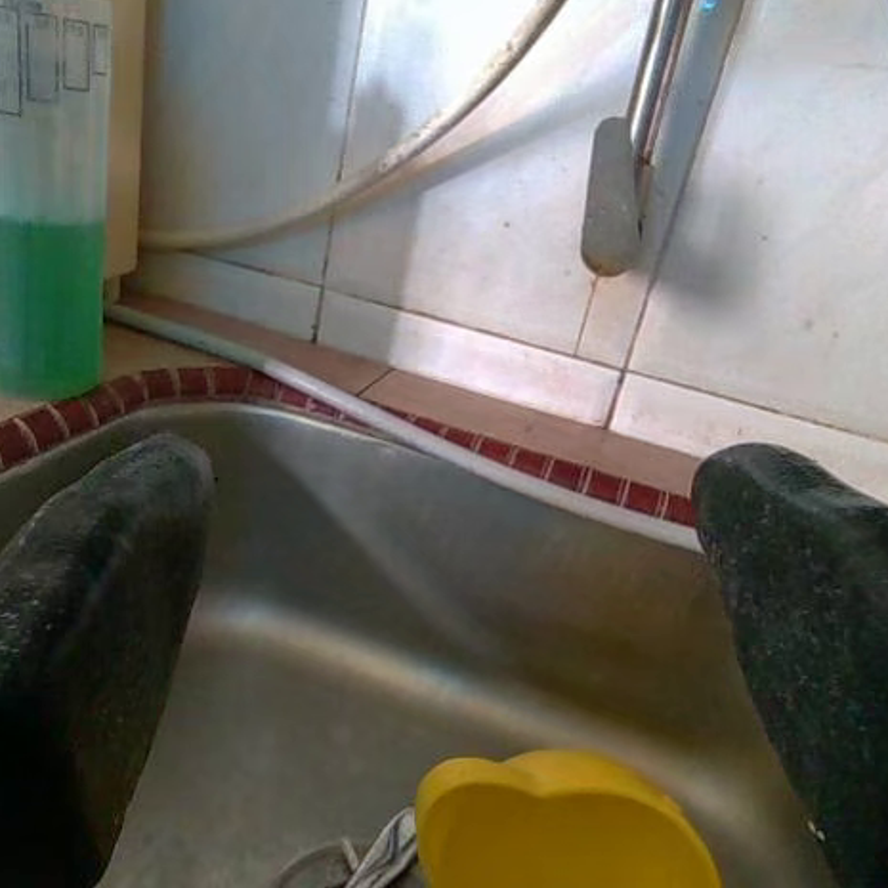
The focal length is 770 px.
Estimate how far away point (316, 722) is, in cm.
40.5
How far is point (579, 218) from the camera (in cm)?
41.9
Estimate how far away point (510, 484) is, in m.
0.378
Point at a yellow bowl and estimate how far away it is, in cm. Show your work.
Position in the image: (549, 818)
Endpoints: (417, 820), (686, 820)
Size in pixels = 686 - 417 = 269 px
Real size ≈ 9.9 cm
Depth = focal length * real size / size in pixels = 770 * 9.9 / 269 = 28.3 cm
